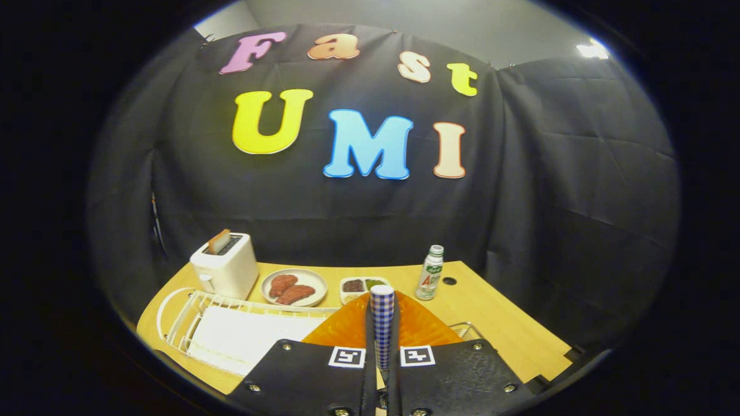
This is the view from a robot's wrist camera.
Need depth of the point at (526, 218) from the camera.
76.1 centimetres.
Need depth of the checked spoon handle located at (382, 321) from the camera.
9.7 centimetres.
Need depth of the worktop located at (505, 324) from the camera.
37.1 centimetres.
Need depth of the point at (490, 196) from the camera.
92.9 centimetres.
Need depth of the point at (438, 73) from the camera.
78.3 centimetres.
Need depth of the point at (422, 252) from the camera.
90.9 centimetres.
